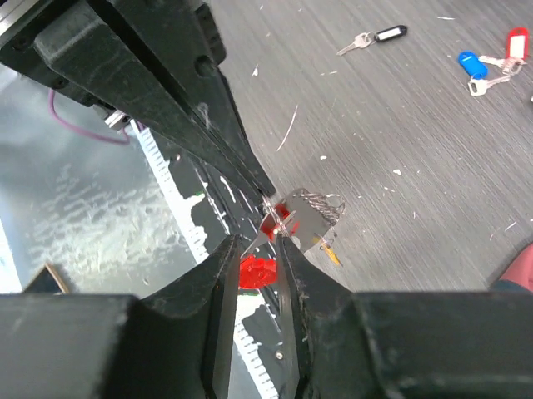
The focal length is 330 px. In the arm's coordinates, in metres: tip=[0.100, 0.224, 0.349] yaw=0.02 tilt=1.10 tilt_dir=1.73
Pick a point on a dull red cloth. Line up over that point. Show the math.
Dull red cloth: at (519, 273)
Going straight down, the gripper lands at: (321, 262)
Offset right in the picture ≈ 0.230 m
Offset up in the picture ≈ -0.016 m
Picture right, in the arm's axes = (cos(yaw), sin(yaw)) = (cos(0.02), sin(0.02)) = (1.000, 0.020)
Picture up, in the arm's axes = (-sin(yaw), cos(yaw)) = (-0.020, 1.000)
Move = offset right × picture right + offset up × picture up = 0.230 × (1.000, 0.020) + (-0.016) × (-0.020, 1.000) = (0.230, -0.011) m
Goal = tip + move = (0.100, 0.224) + (0.230, -0.011) = (0.330, 0.213) m
Distance to move = √(0.230² + (-0.011)²) = 0.230 m
Lined up to begin with (within 0.02 m)? 0.230 ≥ 0.02, so no
